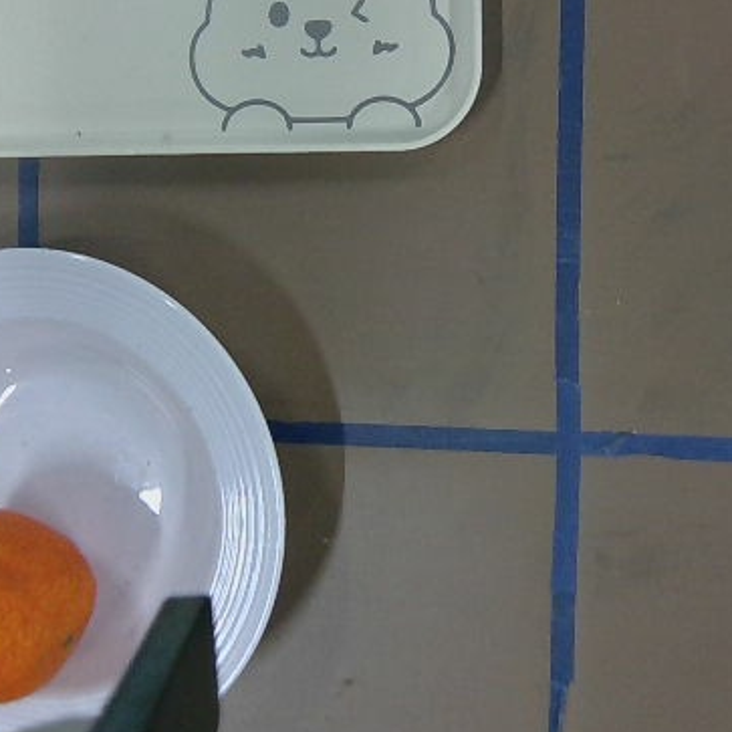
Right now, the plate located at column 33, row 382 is 0.32 m from the gripper tips.
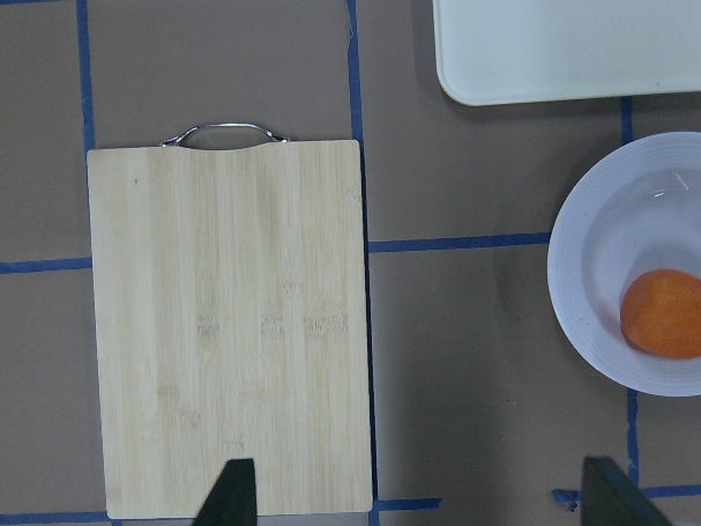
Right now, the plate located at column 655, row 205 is 0.41 m from the gripper tips.
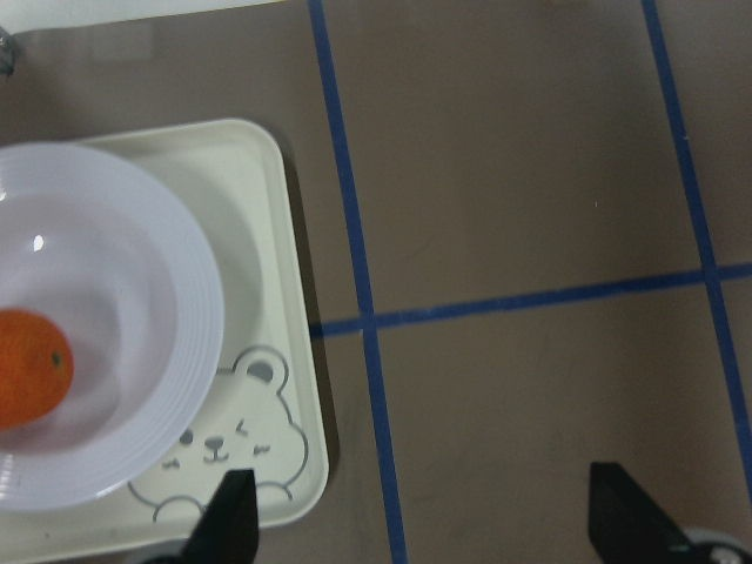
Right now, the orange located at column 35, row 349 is 0.26 m from the gripper tips.
